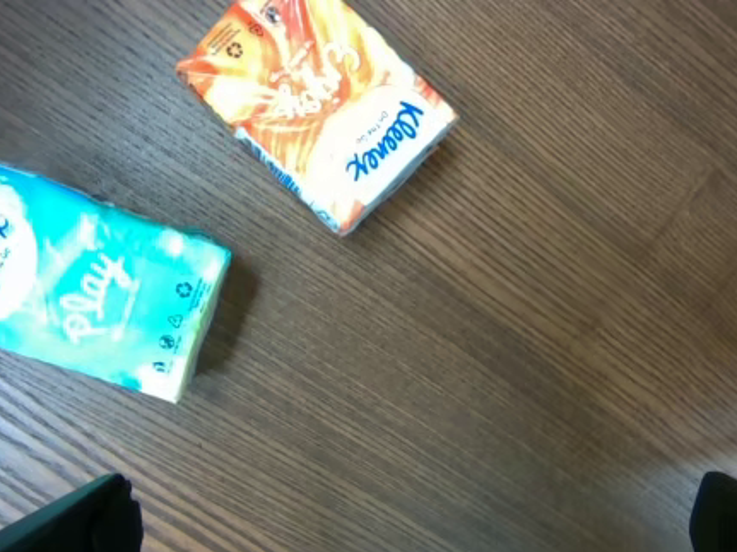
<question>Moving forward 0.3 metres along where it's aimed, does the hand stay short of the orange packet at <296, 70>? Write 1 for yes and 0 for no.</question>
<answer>0</answer>
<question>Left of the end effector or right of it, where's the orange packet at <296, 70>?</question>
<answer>left</answer>
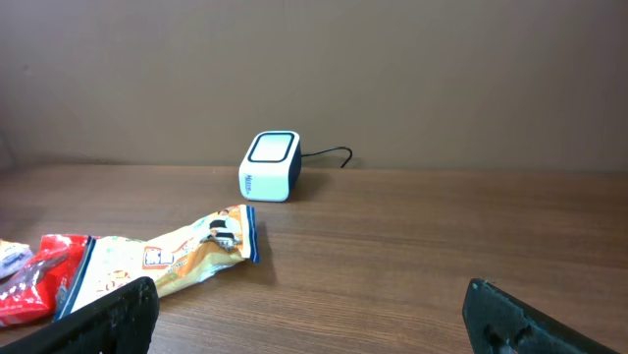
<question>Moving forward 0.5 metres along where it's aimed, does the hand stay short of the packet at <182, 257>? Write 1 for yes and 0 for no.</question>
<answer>0</answer>
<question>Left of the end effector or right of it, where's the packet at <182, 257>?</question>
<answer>left</answer>
